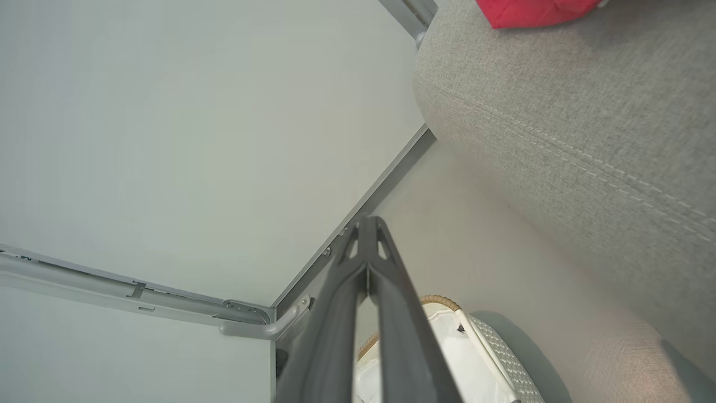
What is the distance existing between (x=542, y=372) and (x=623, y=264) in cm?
32.8

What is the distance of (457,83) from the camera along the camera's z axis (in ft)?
0.896

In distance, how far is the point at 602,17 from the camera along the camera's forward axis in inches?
6.14

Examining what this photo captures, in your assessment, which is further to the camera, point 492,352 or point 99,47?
point 99,47

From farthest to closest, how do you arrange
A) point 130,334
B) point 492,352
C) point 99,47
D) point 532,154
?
point 130,334
point 99,47
point 492,352
point 532,154

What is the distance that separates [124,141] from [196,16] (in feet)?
0.999

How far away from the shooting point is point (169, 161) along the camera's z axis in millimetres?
618

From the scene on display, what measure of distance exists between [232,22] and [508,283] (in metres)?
0.691

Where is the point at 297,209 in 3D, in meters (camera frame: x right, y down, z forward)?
(-0.167, 0.027, 0.779)

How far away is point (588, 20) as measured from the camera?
163 mm

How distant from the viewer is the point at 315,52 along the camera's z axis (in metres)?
0.568

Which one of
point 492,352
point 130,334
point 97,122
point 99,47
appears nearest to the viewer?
point 492,352

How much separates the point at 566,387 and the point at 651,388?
0.093 m

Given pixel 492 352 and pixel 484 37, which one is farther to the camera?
pixel 492 352

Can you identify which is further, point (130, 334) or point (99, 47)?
point (130, 334)

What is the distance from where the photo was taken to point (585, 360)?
1.173 feet

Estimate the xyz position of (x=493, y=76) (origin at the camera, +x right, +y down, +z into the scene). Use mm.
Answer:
(116, -105, 229)

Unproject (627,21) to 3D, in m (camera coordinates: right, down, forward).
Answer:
(0.152, -0.100, 0.144)

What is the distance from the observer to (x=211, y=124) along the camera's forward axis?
59.6 centimetres

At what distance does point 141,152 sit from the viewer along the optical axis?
59.2cm

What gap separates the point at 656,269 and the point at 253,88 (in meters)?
0.641

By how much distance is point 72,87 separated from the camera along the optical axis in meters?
0.494

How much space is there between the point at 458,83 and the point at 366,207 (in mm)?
656
